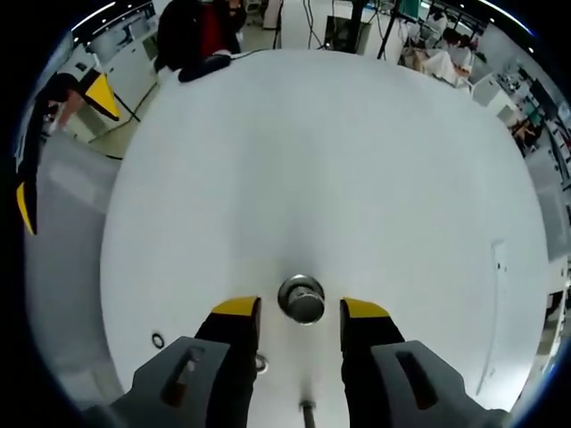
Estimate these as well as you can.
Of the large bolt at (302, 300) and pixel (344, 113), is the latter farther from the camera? Yes
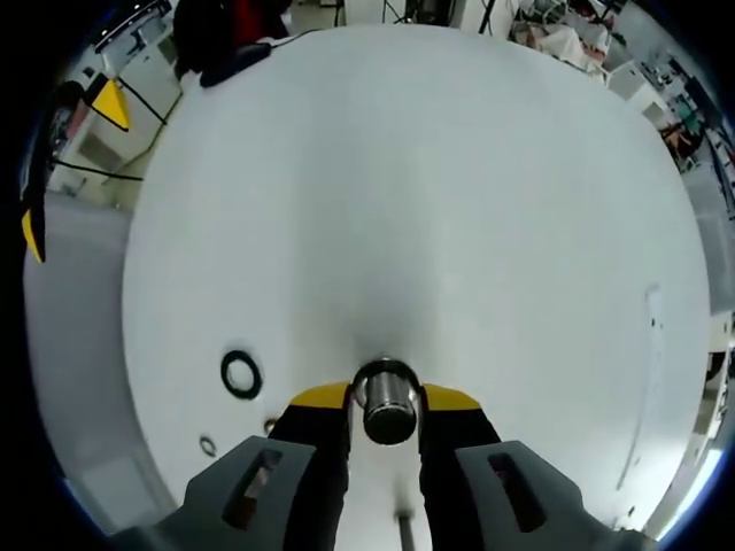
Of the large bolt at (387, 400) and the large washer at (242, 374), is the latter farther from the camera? Yes
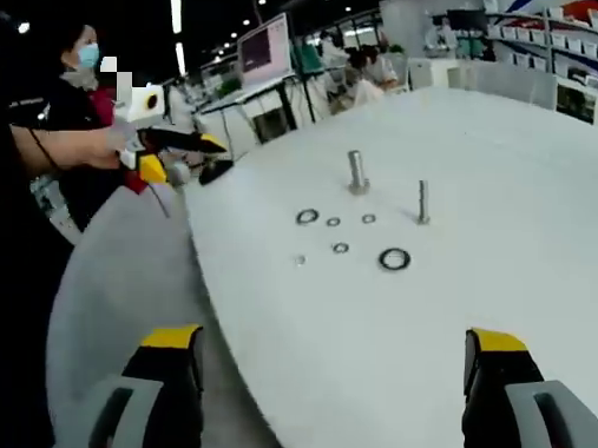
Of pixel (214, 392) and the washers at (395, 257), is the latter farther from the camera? Yes
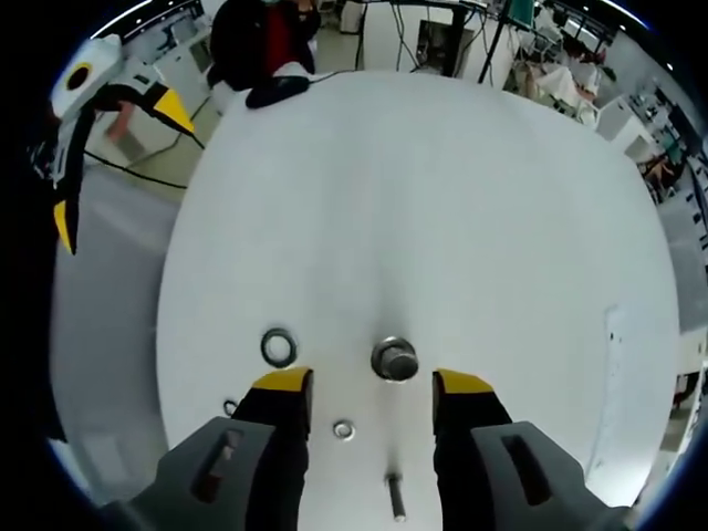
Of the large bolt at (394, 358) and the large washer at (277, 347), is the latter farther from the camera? Yes
